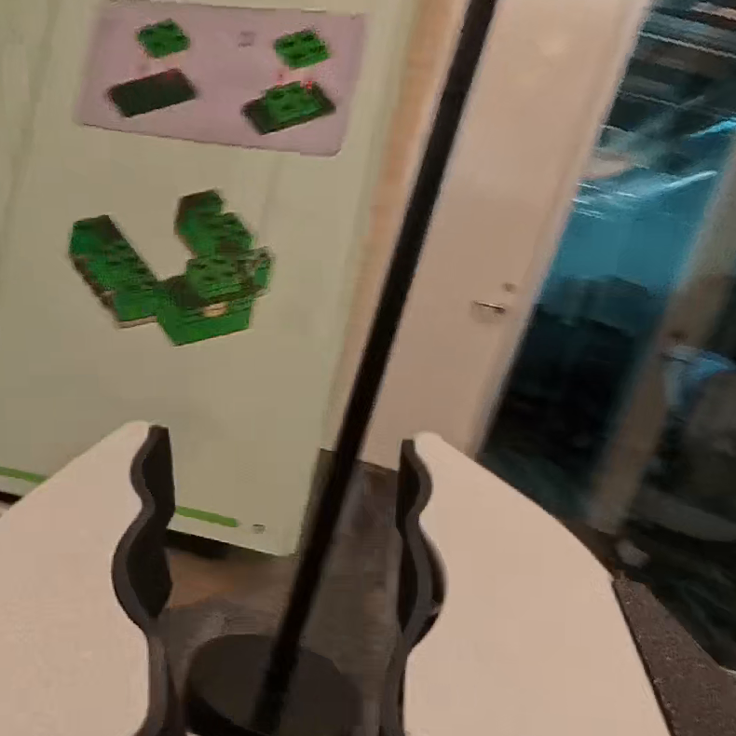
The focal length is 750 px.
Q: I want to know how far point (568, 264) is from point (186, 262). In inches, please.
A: 152.2 in
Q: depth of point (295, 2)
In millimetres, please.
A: 233 mm
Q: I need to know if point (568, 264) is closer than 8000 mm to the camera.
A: yep
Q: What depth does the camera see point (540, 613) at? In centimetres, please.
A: 8.7 cm
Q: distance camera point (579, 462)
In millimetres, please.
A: 3996 mm
